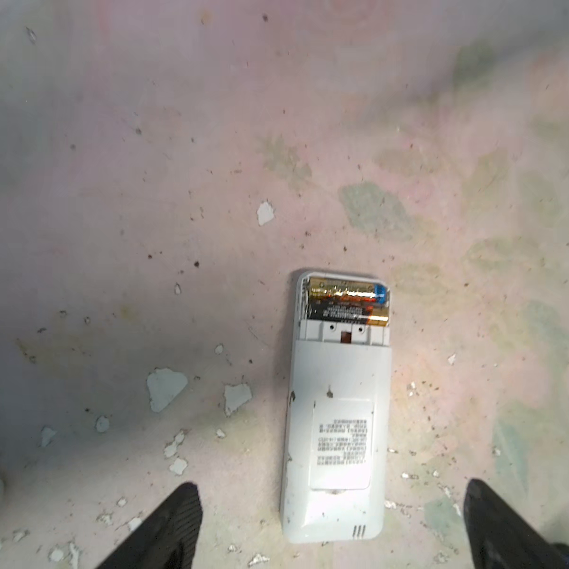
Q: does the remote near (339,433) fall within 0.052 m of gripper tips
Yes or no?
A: no
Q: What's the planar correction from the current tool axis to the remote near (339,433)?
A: 0.007 m to the right, 0.038 m down
